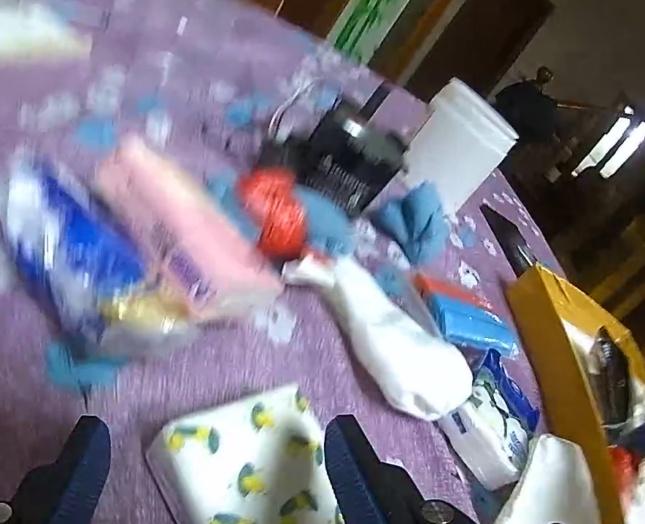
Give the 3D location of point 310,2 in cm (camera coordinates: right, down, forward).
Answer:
(0.6, -68.8, 106.0)

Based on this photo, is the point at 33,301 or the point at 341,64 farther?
the point at 341,64

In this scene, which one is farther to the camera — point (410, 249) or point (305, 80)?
point (305, 80)

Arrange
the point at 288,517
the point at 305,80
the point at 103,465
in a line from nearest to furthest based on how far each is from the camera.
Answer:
the point at 103,465 < the point at 288,517 < the point at 305,80

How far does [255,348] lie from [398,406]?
0.070 m

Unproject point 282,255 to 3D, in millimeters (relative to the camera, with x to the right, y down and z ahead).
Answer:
(-19, -3, 211)

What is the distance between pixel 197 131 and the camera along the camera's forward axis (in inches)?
10.65

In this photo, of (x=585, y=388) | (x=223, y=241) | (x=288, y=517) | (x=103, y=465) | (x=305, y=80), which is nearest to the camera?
(x=103, y=465)

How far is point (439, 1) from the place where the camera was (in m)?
1.110

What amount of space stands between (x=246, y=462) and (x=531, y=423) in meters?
0.185

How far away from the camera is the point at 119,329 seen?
119mm

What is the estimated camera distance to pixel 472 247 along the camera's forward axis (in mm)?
415

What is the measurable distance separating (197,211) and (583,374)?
11.47 inches

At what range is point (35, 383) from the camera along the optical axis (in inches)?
4.51

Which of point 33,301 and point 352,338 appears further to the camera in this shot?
point 352,338

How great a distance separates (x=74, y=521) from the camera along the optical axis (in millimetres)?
67

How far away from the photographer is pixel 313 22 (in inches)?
43.54

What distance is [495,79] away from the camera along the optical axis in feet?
15.520

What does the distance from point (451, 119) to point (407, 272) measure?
15.9cm

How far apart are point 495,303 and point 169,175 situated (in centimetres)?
29.7

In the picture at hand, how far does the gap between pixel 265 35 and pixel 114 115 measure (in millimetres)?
340

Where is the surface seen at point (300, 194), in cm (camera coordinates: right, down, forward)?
(-1.0, -3.3, 21.7)

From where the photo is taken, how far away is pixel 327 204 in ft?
0.741
